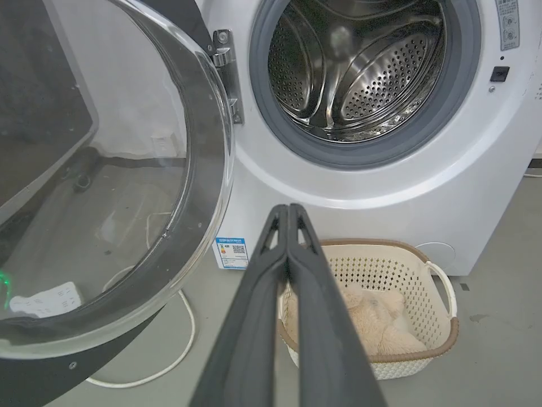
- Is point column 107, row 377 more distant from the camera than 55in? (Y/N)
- N.
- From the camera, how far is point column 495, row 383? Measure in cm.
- 46.7cm.
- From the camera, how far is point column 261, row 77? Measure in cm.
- 42.6cm.
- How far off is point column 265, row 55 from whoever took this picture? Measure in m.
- 0.405m.
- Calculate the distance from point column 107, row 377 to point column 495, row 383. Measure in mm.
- 741mm.
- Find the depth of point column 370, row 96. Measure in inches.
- 29.4in.
